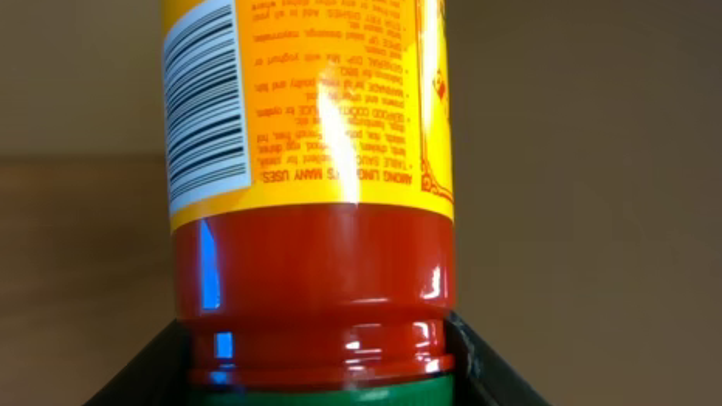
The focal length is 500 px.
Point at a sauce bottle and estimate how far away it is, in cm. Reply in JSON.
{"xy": [305, 89], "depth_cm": 7.1}
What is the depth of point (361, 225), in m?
0.070
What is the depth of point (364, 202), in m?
0.070
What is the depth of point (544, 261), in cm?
64.6
